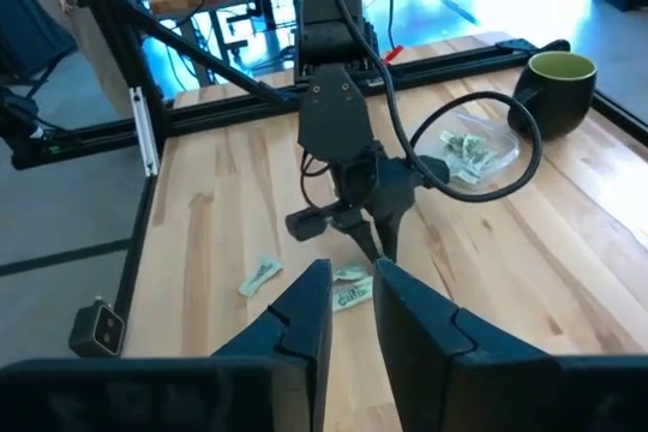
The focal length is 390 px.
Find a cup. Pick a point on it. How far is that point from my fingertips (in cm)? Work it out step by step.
Where the fingertips would meet: pixel (360, 279), depth ≈ 10.9 cm
Cup: pixel (558, 78), depth ≈ 51.3 cm
Ahead = object depth - fingertip depth = 51.3 - 10.9 = 40.4 cm
Right of the fingertips ≈ 30.2 cm
Down from the fingertips ≈ -19.7 cm
Total distance = √(ahead² + right² + down²) = √(40.4² + 30.2² + (-19.7)²) = 54.2 cm
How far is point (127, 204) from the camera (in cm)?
196.9
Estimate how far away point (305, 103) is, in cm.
32.2
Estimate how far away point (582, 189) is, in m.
0.510
